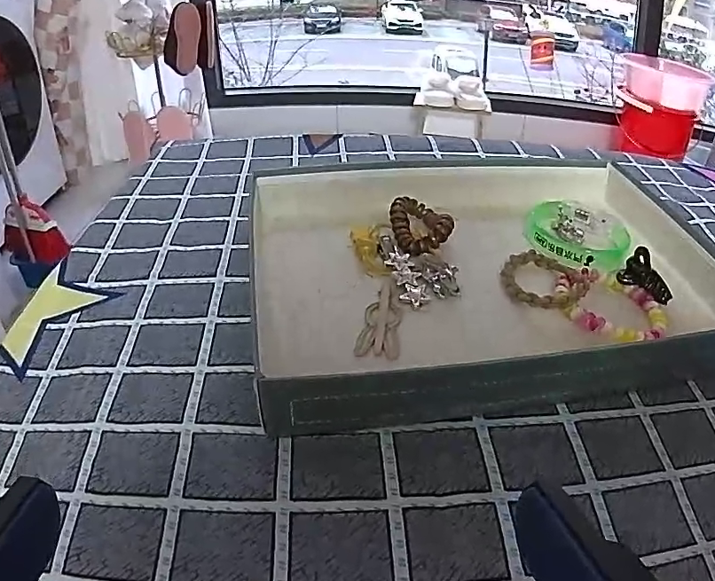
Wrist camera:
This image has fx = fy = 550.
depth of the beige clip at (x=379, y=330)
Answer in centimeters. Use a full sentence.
The distance between the lens and the beige clip at (x=379, y=330) is 27.5 centimeters.
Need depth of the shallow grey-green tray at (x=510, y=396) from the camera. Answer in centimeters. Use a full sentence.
Along the camera's viewing axis, the shallow grey-green tray at (x=510, y=396) is 23.1 centimeters out.
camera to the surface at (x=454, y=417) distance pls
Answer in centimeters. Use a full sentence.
The surface at (x=454, y=417) appears at a camera distance of 23.3 centimeters.
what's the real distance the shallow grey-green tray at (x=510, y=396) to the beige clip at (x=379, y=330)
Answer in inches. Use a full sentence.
Between the shallow grey-green tray at (x=510, y=396) and the beige clip at (x=379, y=330), the distance is 3.0 inches.
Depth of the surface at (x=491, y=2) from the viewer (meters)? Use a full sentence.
The surface at (x=491, y=2) lies at roughly 1.841 meters from the camera.
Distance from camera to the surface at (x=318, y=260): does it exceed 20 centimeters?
Yes.
